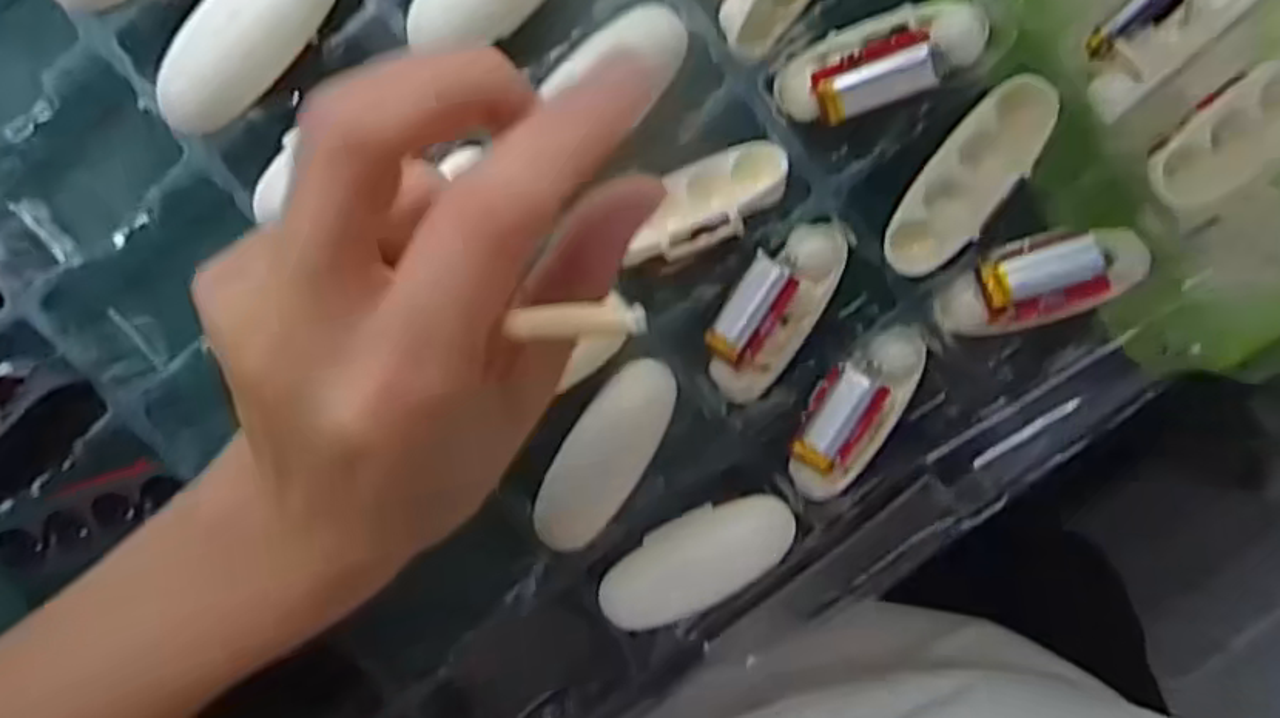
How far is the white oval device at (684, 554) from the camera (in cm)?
29.0
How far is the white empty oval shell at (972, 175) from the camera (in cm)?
26.7
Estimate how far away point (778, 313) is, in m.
0.275
